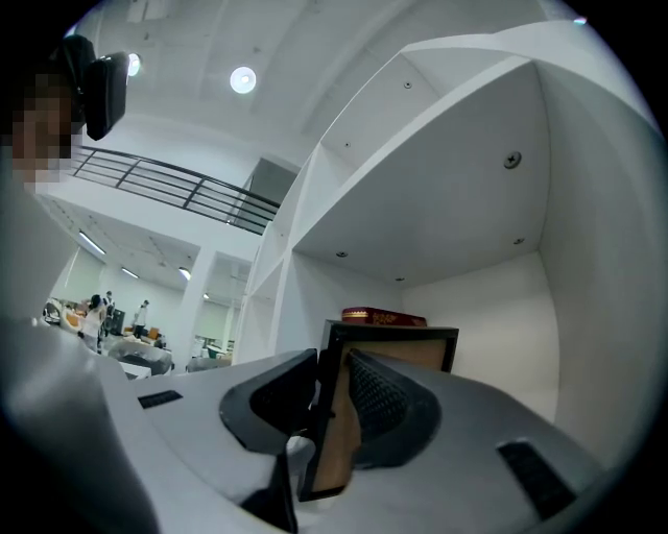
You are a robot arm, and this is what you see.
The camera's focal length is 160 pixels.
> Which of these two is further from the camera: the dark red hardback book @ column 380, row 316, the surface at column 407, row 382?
the dark red hardback book @ column 380, row 316
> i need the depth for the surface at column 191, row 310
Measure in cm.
149.2 centimetres
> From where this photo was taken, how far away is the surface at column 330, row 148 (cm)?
31.7 centimetres
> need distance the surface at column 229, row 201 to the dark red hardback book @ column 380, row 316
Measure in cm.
305.9 centimetres
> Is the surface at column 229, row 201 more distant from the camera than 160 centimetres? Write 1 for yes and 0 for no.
1
